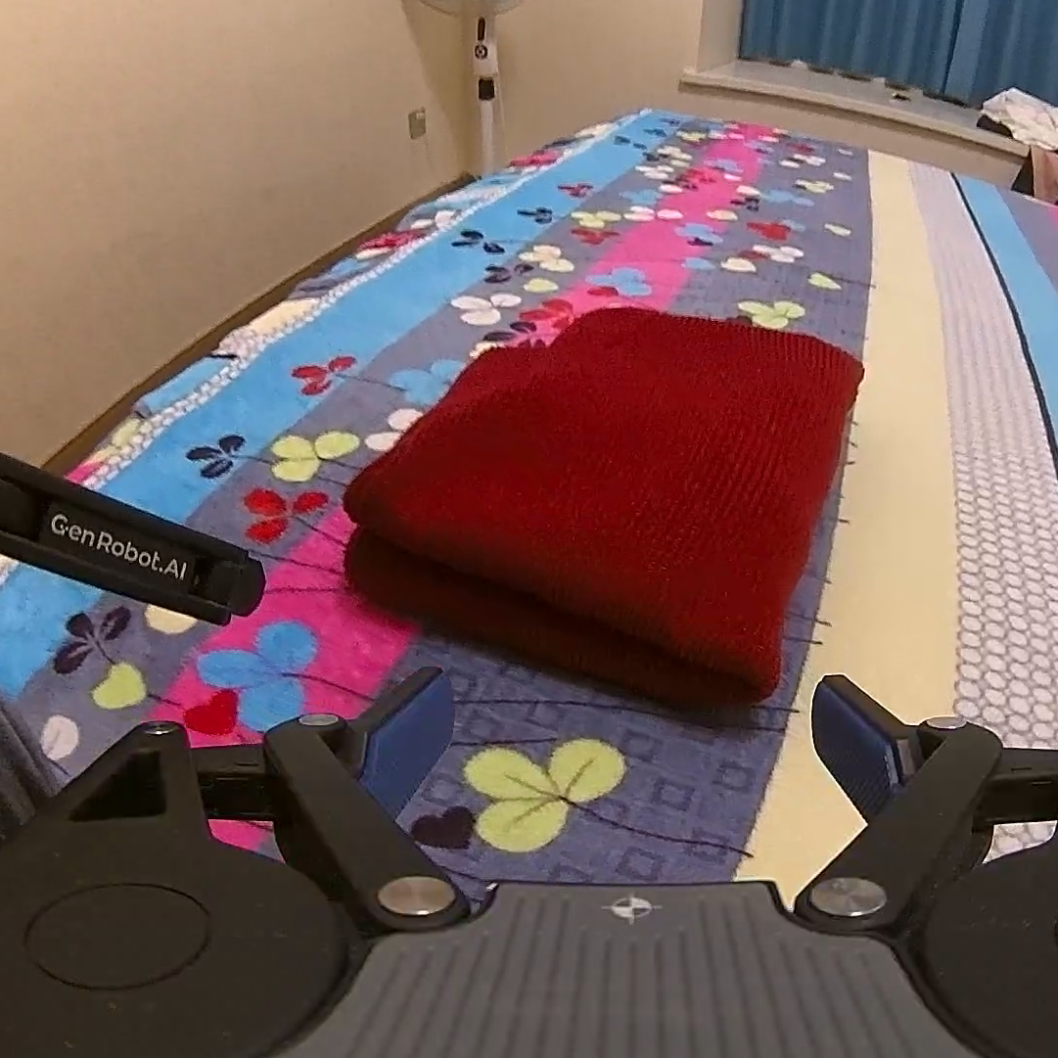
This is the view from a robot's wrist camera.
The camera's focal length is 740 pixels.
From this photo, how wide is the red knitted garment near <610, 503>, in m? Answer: 0.229
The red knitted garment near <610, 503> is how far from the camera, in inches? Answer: 15.0
